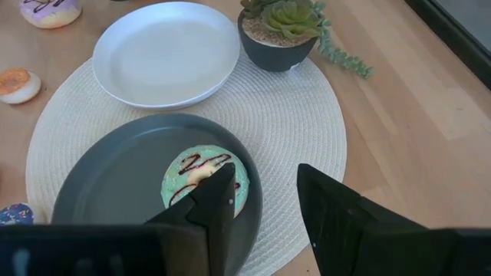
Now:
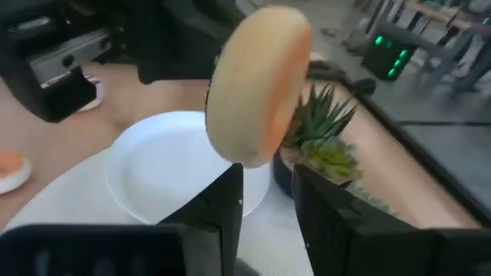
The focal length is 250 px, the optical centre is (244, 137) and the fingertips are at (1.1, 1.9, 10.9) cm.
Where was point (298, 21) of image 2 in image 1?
out of view
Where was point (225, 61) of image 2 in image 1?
out of view
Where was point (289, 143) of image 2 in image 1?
[251, 14]
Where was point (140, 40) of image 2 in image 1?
out of view
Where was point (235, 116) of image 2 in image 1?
out of view
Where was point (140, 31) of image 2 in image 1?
out of view
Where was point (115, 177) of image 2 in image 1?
[106, 77]
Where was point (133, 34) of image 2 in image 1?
out of view
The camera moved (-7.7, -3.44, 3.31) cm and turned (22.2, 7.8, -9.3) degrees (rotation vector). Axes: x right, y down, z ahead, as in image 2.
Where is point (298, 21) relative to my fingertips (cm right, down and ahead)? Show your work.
In image 1: out of view, so can't triangulate
Depth ≈ 10.6 cm
Right of the camera = (x - centre x) * depth / focal length = (298 - 244) * 10.6 / 250 = 2.3 cm
Down from the camera = (y - centre y) * depth / focal length = (21 - 137) * 10.6 / 250 = -4.9 cm
From the fingertips = (right, down, depth) - fingertips = (2.3, -4.9, 10.6) - (1.1, 1.9, 10.9) = (1.2, -6.8, -0.3) cm
Is that point where the fingertips would close? no
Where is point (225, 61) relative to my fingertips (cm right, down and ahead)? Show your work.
In image 1: out of view, so can't triangulate
Depth ≈ 10.0 cm
Right of the camera = (x - centre x) * depth / focal length = (225 - 244) * 10.0 / 250 = -0.8 cm
Down from the camera = (y - centre y) * depth / focal length = (61 - 137) * 10.0 / 250 = -3.0 cm
From the fingertips = (right, down, depth) - fingertips = (-0.8, -3.0, 10.0) - (1.1, 1.9, 10.9) = (-1.9, -4.9, -0.9) cm
Is that point where the fingertips would close? no
